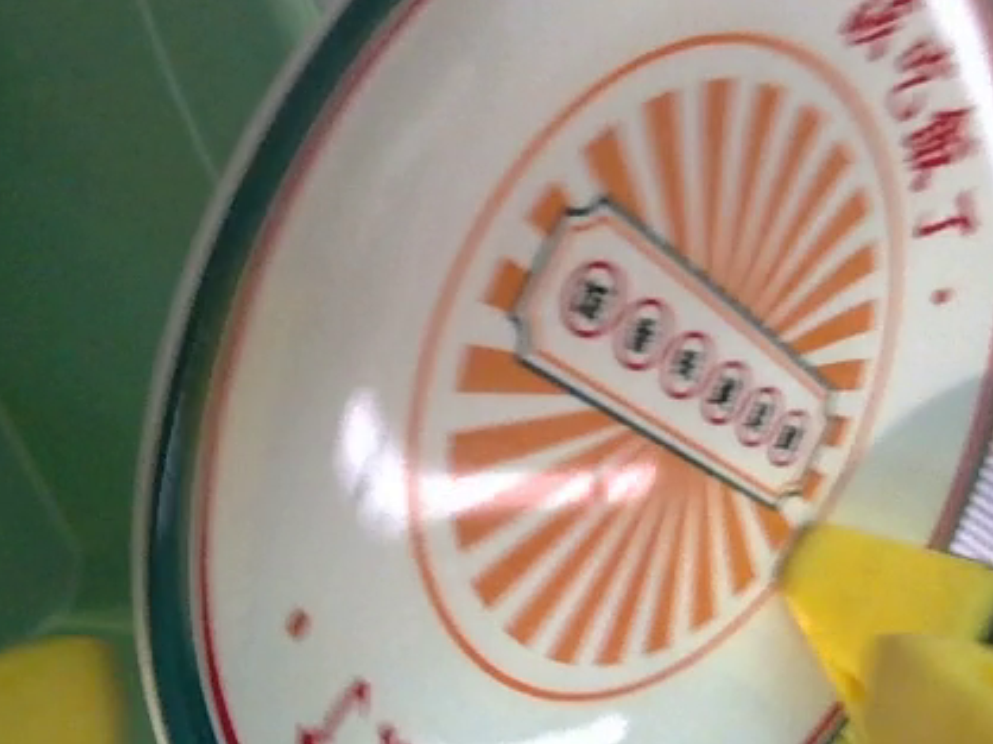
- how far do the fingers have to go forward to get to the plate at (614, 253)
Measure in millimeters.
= 55
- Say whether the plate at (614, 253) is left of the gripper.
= No
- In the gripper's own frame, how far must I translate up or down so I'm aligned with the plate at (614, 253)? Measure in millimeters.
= up: 25
